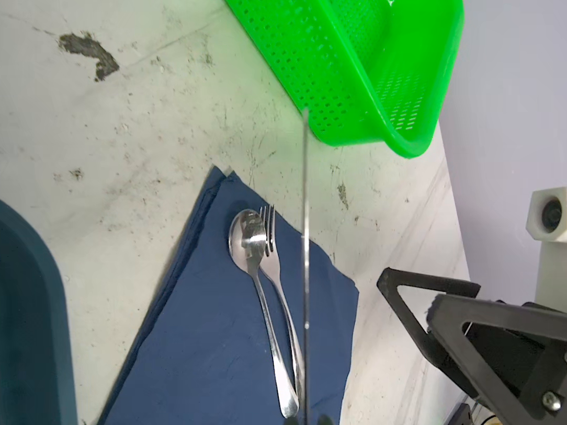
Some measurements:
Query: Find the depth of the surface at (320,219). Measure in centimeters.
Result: 36.1
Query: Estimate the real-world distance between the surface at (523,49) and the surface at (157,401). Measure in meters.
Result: 0.731
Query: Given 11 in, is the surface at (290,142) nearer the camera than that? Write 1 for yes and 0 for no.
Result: 0
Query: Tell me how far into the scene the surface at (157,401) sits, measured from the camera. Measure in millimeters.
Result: 218
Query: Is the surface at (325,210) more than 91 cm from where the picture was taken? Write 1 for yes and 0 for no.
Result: 0
